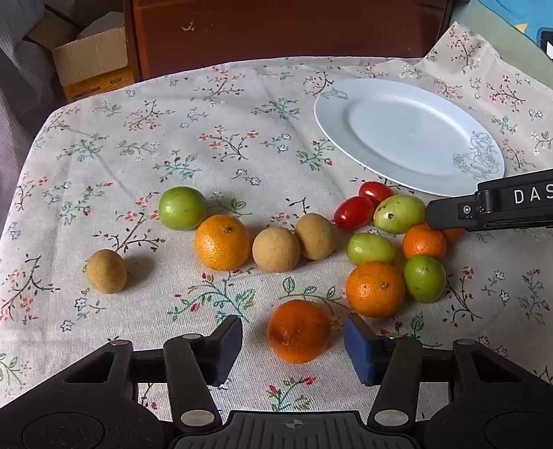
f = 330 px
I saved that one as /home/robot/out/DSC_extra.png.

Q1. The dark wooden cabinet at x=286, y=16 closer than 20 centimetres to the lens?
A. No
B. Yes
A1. A

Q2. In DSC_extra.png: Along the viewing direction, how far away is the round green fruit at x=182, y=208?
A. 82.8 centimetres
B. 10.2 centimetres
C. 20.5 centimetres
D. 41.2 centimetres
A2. C

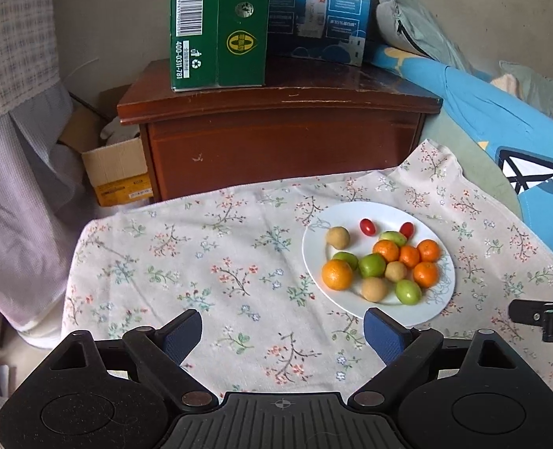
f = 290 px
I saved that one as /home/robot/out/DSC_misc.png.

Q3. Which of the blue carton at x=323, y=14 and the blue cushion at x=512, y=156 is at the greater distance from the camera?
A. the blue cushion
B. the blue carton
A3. B

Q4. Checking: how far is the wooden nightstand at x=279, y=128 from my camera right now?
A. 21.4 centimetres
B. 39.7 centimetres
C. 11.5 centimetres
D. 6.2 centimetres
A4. B

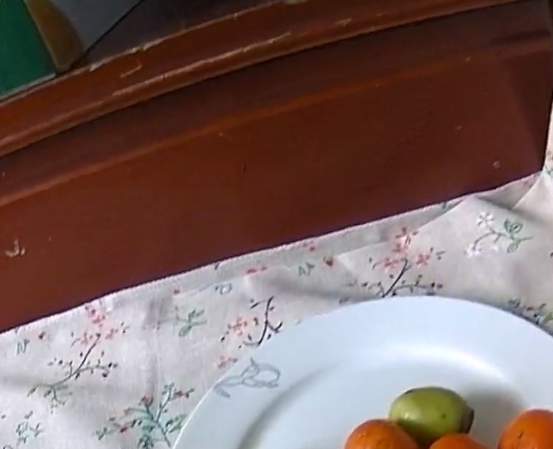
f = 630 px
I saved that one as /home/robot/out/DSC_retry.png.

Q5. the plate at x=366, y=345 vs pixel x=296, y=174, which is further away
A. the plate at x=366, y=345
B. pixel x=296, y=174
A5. B

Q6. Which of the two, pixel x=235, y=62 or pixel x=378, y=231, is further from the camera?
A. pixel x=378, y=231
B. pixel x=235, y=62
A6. A

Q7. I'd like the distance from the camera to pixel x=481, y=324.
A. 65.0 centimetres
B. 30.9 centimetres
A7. B

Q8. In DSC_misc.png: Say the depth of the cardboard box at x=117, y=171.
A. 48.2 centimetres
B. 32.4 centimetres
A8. A

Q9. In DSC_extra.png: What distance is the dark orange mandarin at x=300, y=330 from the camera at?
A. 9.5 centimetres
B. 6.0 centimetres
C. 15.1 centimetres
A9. C

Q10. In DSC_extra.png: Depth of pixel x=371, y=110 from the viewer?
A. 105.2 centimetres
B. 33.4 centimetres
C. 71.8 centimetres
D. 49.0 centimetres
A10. B

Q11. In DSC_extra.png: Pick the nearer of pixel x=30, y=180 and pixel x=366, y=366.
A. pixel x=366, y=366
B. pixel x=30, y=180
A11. A

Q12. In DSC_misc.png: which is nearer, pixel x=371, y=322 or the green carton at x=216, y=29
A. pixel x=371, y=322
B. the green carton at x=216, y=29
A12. A

